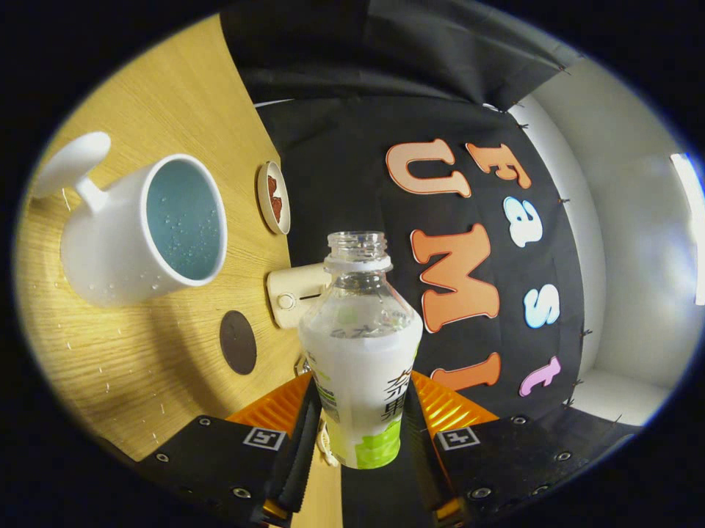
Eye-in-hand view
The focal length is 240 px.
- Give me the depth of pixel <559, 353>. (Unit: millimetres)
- 722 mm
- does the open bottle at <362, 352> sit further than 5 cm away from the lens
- Yes
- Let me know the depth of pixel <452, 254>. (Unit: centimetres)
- 72 cm
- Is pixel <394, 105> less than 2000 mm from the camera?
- Yes
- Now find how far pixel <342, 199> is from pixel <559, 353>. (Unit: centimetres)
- 121 cm
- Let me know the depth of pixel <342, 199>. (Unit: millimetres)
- 740 mm
